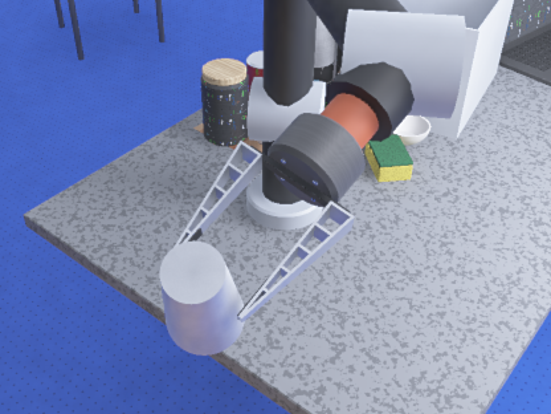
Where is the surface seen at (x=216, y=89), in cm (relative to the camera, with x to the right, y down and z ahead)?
(-10.5, -21.0, 117.3)

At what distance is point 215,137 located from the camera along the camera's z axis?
1240 millimetres

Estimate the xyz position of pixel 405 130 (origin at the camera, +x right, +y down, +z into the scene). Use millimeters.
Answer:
(251, -148, 1297)

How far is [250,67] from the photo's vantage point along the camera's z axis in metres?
1.288

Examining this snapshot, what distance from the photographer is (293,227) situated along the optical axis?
1067 mm

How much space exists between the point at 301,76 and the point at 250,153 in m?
0.371

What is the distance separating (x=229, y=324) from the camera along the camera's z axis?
54.1 centimetres

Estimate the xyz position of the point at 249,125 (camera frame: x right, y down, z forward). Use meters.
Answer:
(-0.038, -0.120, 0.970)

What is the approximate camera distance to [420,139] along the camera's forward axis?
4.080 feet

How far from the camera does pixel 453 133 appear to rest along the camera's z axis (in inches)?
50.38

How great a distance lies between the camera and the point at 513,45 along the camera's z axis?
5.156ft

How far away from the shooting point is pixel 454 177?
46.91 inches

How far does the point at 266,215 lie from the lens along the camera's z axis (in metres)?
1.058
